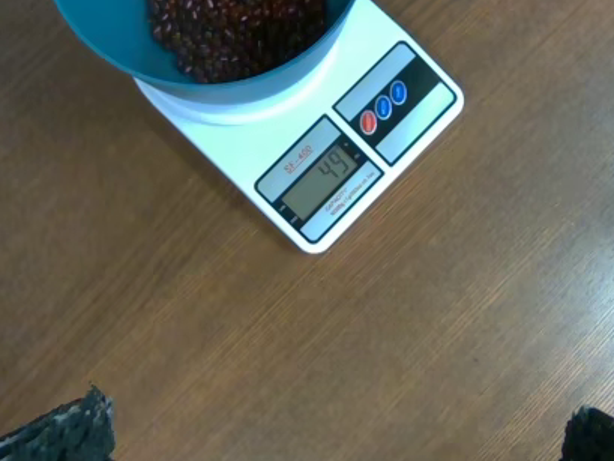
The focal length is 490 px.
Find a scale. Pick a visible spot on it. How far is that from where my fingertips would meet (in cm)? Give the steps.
Where the fingertips would meet: at (341, 430), depth ≈ 9.5 cm
Scale: at (313, 146), depth ≈ 31.8 cm
Forward = object depth - fingertip depth = 31.8 - 9.5 = 22.3 cm
Right of the fingertips ≈ -2.1 cm
Down from the fingertips ≈ -10.6 cm
Straight-line distance = √(forward² + right² + down²) = √(22.3² + (-2.1)² + (-10.6)²) = 24.8 cm
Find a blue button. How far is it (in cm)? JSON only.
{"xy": [400, 92], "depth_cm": 32.5}
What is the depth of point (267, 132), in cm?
31.6
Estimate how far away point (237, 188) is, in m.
0.336
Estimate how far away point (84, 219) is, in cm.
33.1
